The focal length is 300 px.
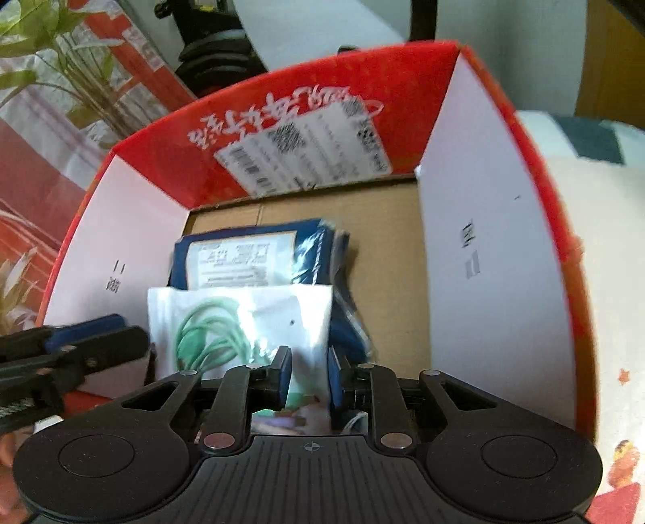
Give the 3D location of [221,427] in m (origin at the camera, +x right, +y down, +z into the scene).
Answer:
(-0.022, 0.036, 0.065)

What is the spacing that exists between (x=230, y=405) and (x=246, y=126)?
192mm

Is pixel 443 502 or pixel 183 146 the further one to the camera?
pixel 183 146

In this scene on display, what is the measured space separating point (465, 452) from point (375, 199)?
8.29 inches

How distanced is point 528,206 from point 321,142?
158 mm

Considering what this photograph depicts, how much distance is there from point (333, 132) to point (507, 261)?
15.0 cm

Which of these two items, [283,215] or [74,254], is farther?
[283,215]

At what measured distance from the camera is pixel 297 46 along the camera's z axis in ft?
1.740

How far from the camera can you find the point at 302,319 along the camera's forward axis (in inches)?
6.59

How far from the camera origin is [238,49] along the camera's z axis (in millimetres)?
572

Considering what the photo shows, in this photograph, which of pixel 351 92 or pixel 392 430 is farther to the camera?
pixel 351 92

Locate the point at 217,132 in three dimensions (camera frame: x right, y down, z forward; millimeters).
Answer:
(-71, -114, 204)

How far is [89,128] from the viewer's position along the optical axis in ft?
1.317

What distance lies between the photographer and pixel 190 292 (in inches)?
7.85

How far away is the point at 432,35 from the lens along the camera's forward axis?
47.2cm

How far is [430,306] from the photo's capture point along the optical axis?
178 millimetres

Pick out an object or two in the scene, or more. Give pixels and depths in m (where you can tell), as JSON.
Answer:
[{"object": "coiled green cable", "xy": [192, 341]}, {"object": "white label", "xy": [242, 258], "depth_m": 0.192}, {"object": "open red cardboard box", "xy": [169, 161], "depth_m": 0.234}]

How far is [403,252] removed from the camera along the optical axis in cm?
20.8
